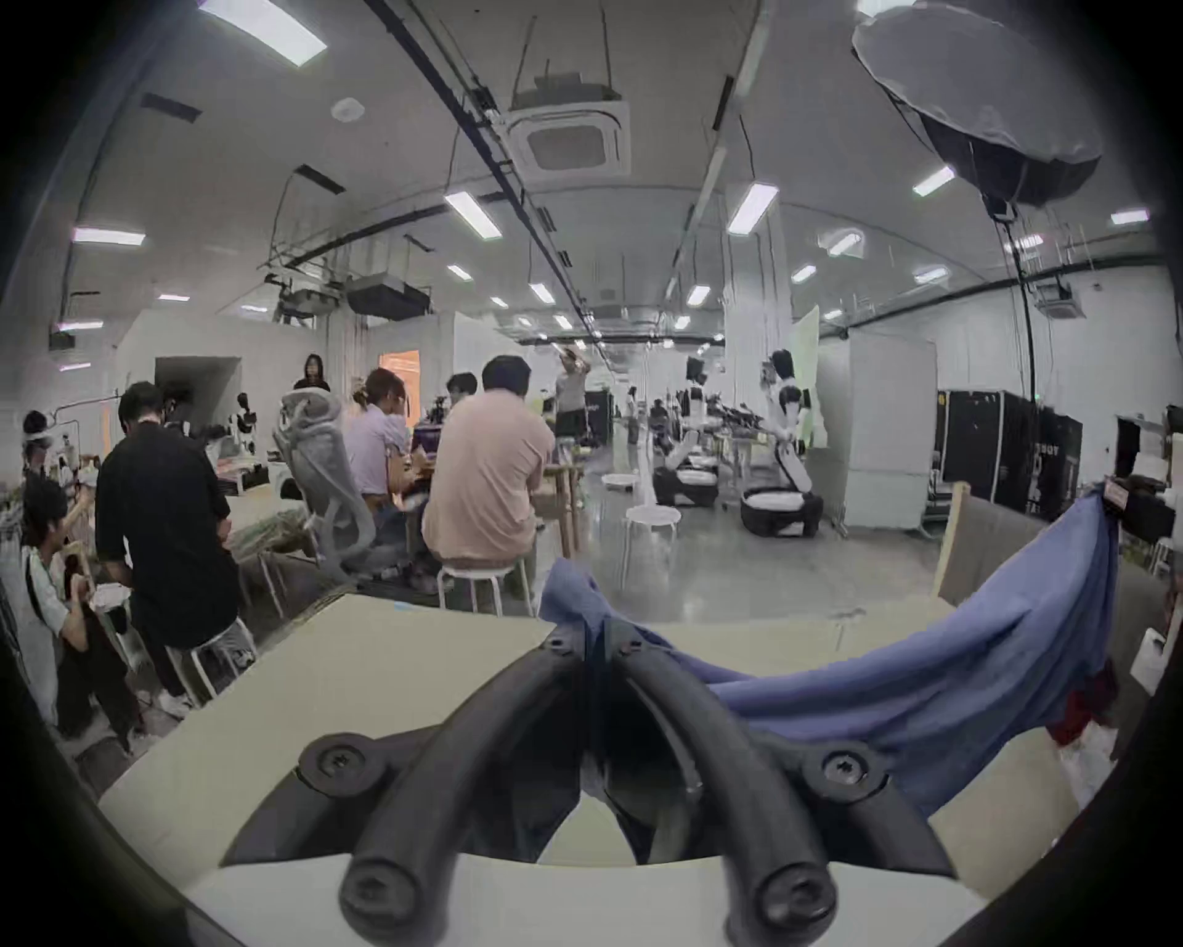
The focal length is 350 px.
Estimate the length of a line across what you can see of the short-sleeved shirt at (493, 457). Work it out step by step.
Physical size ≈ 63.5 cm
Opposite edges: (471, 559), (508, 391)
Apparent size = √((508 − 471)² + (559 − 391)²) = 172 px
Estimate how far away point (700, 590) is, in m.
1.988
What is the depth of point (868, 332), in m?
2.228
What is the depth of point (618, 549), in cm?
262.2
